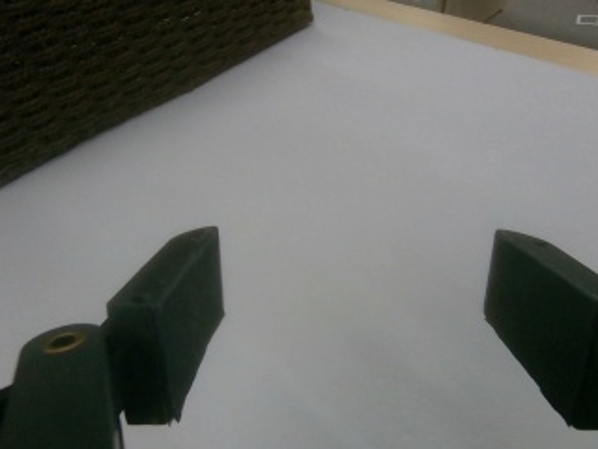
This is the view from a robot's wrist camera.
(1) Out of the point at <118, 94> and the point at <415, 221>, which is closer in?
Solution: point at <415, 221>
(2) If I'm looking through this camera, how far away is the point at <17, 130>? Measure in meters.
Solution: 0.323
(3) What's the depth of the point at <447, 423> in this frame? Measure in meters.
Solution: 0.177
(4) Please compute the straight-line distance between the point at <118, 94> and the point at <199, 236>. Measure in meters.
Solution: 0.319
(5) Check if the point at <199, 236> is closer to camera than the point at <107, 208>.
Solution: Yes.
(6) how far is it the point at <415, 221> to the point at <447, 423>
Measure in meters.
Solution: 0.122
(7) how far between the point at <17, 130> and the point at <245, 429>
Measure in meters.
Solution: 0.290
